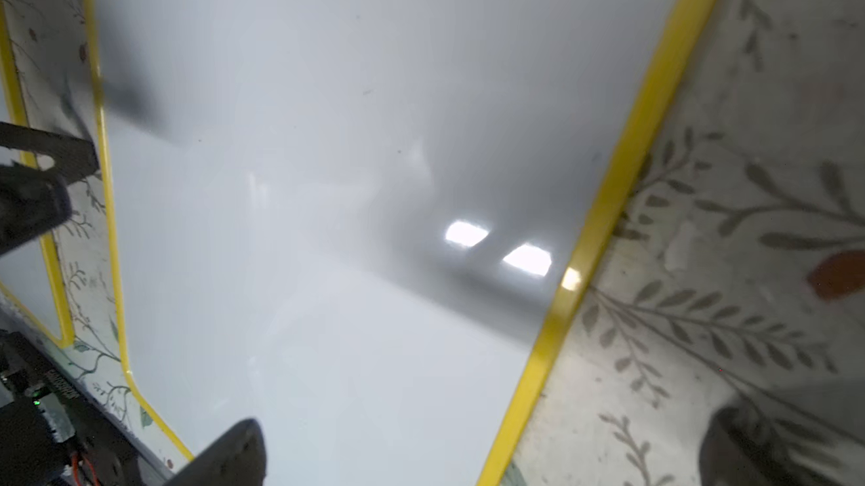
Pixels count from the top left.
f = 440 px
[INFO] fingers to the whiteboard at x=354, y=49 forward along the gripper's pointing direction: 5.8 cm
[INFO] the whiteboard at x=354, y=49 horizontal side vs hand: Left
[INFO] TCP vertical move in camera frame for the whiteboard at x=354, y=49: Up
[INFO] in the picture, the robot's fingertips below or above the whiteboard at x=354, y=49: Below
